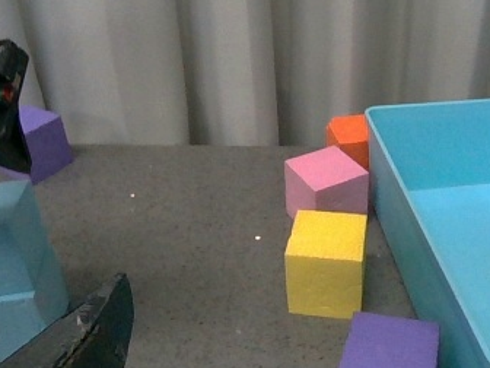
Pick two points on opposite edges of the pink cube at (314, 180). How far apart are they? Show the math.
Actual span ≈ 7.9 cm
Edges: (285, 182), (368, 179)
Span in pixels = √((368 - 285)² + (182 - 179)²) = 83 px
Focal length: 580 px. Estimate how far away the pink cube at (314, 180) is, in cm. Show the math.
Distance = focal length × actual span / span in pixels = 580 × 7.9 / 83 = 55.2 cm
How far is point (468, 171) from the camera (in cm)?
61.9
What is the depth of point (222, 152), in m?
0.698
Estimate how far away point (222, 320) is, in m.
0.462
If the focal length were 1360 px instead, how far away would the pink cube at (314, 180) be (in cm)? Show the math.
Distance = focal length × actual span / span in pixels = 1360 × 7.9 / 83 = 129.4 cm
